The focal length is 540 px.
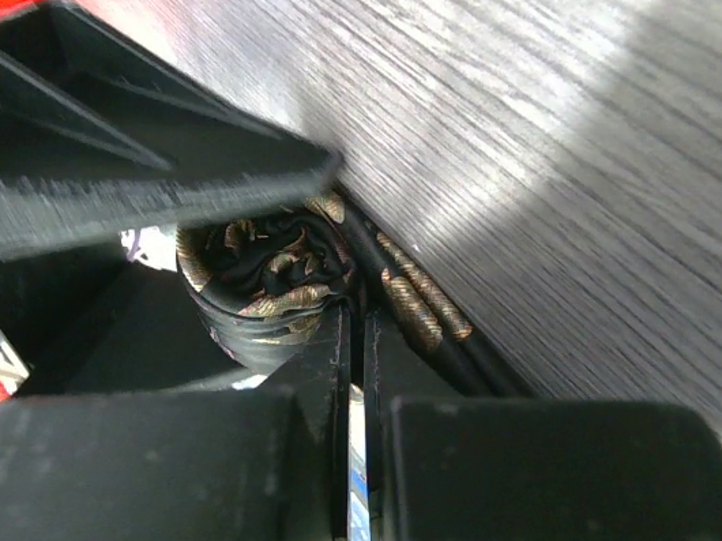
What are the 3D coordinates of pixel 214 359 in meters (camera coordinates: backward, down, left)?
(-0.166, 0.027, 0.045)

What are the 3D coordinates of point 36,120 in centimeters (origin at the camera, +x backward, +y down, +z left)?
(-12.1, -3.4, 7.4)

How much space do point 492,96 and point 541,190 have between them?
16 mm

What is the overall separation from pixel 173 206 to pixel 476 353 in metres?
0.07

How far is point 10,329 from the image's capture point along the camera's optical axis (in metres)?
0.15

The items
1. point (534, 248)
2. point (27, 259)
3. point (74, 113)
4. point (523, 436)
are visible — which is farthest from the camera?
point (27, 259)

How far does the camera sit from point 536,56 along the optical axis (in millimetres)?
66

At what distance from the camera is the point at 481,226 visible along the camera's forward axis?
0.313 feet

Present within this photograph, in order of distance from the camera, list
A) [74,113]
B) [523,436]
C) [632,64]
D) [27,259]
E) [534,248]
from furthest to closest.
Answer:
1. [27,259]
2. [74,113]
3. [534,248]
4. [632,64]
5. [523,436]

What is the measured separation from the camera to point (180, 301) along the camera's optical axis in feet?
0.60

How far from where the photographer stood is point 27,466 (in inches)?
1.29

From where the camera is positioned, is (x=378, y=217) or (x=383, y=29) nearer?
(x=383, y=29)

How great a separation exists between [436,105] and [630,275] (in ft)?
0.13

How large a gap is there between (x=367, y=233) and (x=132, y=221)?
0.05 metres

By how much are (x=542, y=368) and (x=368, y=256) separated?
0.162 feet

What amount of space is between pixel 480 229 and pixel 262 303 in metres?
0.06

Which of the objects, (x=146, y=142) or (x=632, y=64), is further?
(x=146, y=142)

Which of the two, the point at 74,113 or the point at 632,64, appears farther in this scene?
the point at 74,113

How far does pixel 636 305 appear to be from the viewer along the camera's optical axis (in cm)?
7.5

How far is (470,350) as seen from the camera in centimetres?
11.6

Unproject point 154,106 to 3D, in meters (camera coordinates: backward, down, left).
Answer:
(-0.129, -0.040, 0.050)

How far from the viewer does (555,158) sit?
0.239 ft

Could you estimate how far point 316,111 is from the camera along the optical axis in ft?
0.41
